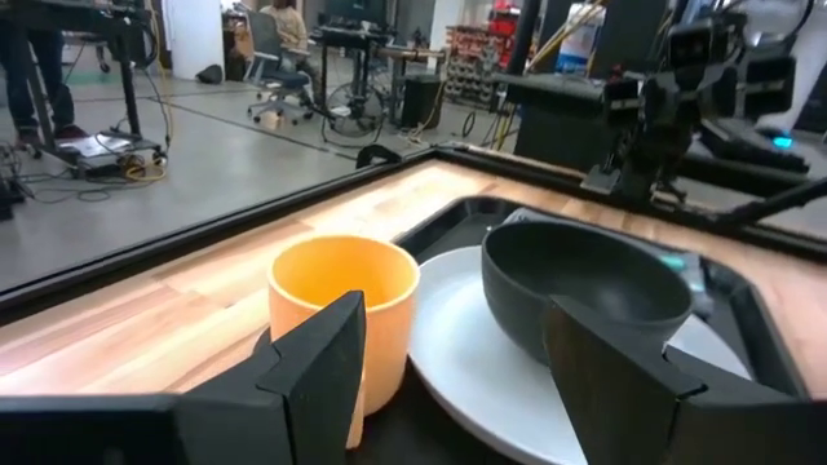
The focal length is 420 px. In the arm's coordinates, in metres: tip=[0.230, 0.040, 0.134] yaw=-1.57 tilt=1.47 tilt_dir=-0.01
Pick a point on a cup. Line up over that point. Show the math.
Cup: at (390, 339)
Where the gripper would land: below the image
Error right in the image ≈ -0.015 m
Error up in the image ≈ 0.089 m
Image right, in the arm's axes = (cos(yaw), sin(yaw)) = (cos(-1.57), sin(-1.57)) = (0.001, -1.000)
Image up, in the arm's axes = (-sin(yaw), cos(yaw)) = (1.000, 0.001)
Move = error right * image right + error up * image up = -0.015 * (0.001, -1.000) + 0.089 * (1.000, 0.001) = (0.089, 0.015) m
New position = tip + move = (0.230, 0.040) + (0.089, 0.015) = (0.319, 0.055) m
Distance to move = sqrt(0.089^2 + 0.015^2) = 0.090 m
Lined up before moving (within 0.02 m)? 0.090 >= 0.02, so no
